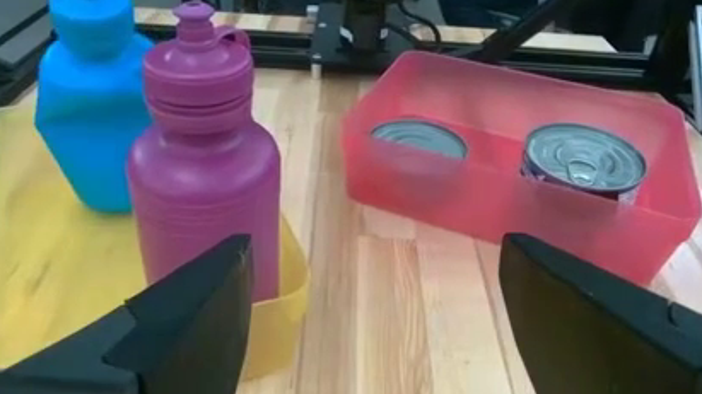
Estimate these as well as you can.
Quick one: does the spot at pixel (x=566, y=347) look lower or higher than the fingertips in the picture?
The spot at pixel (x=566, y=347) is lower in the picture.

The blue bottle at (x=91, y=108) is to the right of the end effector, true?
no

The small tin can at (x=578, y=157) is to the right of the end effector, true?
yes

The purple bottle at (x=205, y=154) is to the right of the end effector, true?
no

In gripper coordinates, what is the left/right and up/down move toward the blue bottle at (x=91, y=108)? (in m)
The in-plane displacement from the gripper axis to the blue bottle at (x=91, y=108) amounts to 0.167 meters to the left and 0.032 meters down.

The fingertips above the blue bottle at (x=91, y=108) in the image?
No.

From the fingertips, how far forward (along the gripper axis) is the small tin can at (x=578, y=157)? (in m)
Approx. 0.287 meters.

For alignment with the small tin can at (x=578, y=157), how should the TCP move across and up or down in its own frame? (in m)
In the tool frame, pointing the fingers straight at the small tin can at (x=578, y=157) calls for a shift of 0.167 meters to the right and 0.080 meters down.

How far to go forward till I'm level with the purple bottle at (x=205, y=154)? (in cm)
Estimated 13.1 centimeters.

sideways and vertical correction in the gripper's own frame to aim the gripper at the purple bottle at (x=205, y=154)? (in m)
Move 0.068 meters to the left and 0.024 meters down.

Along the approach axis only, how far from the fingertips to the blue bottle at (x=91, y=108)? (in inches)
About 9.6 inches.

